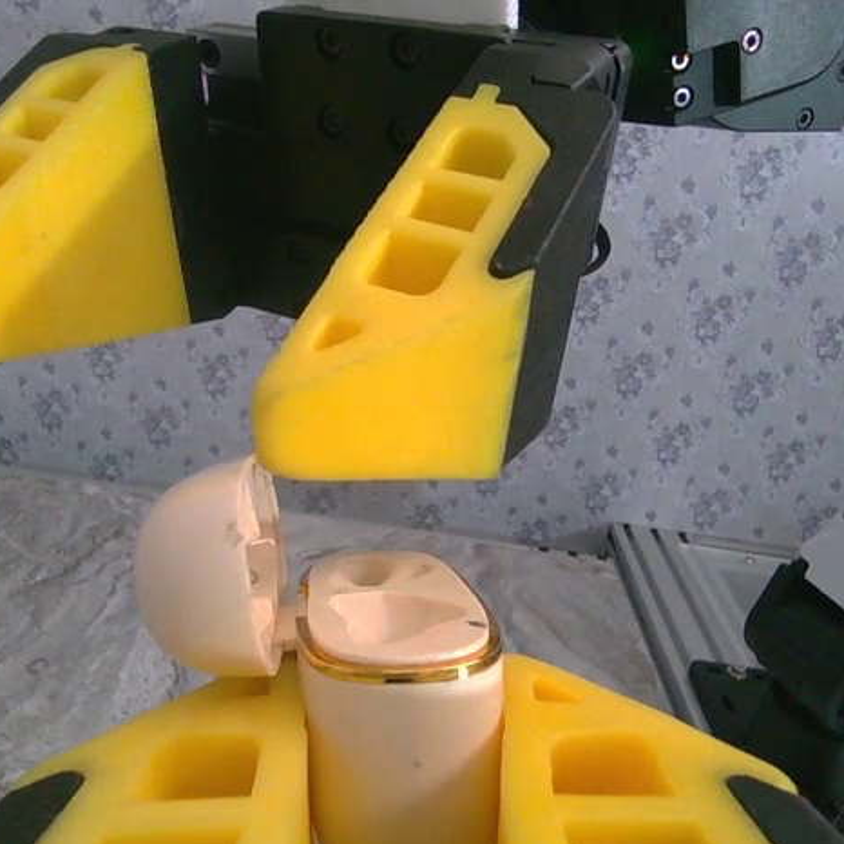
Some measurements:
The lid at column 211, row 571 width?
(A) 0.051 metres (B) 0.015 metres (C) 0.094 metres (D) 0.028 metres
(B)
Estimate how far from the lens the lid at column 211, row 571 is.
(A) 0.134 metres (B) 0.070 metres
(B)
